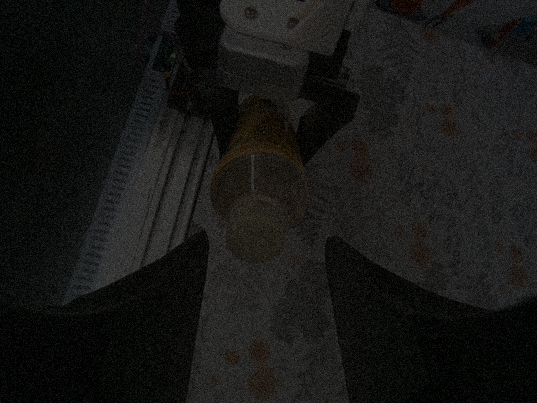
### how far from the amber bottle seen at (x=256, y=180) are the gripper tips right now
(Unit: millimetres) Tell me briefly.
49 millimetres.

